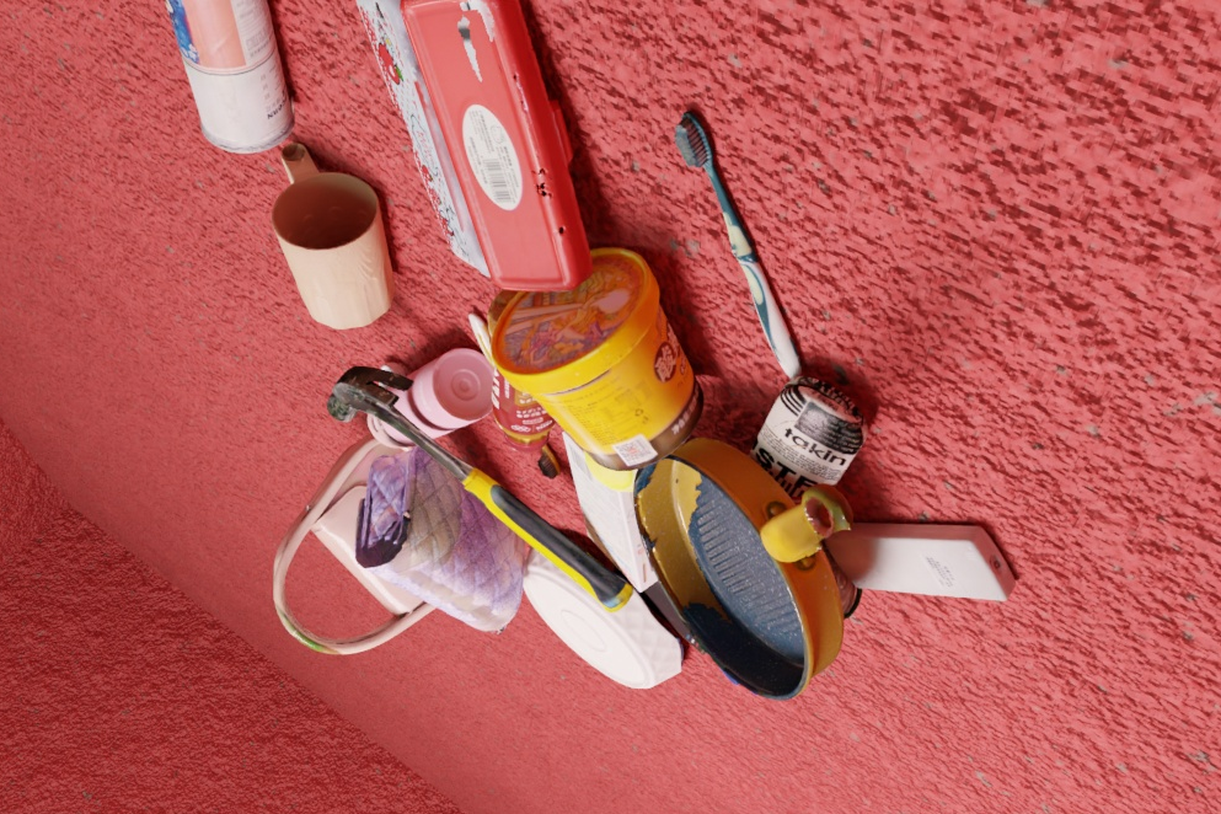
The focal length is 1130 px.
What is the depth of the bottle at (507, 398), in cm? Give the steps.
Opposite edges: (494, 299), (538, 448)
True size across the line of sight: about 12.5 cm
Apparent size = sqrt((538 - 494)^2 + (448 - 299)^2) = 155 px
Distance = focal length * true size / apparent size = 1130 * 12.5 / 155 = 91.1 cm
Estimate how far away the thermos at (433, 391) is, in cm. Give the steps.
Opposite edges: (374, 436), (492, 368)
True size across the line of sight: about 12.8 cm
Apparent size = sqrt((492 - 374)^2 + (436 - 368)^2) = 136 px
Distance = focal length * true size / apparent size = 1130 * 12.8 / 136 = 106.4 cm
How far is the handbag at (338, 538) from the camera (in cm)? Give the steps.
Opposite edges: (338, 460), (384, 644)
True size across the line of sight: about 20.4 cm
Apparent size = sqrt((384 - 338)^2 + (644 - 460)^2) = 190 px
Distance = focal length * true size / apparent size = 1130 * 20.4 / 190 = 121.3 cm
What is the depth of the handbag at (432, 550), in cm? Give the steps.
Opposite edges: (362, 499), (523, 591)
True size across the line of sight: about 18.2 cm
Apparent size = sqrt((523 - 362)^2 + (591 - 499)^2) = 185 px
Distance = focal length * true size / apparent size = 1130 * 18.2 / 185 = 111.2 cm
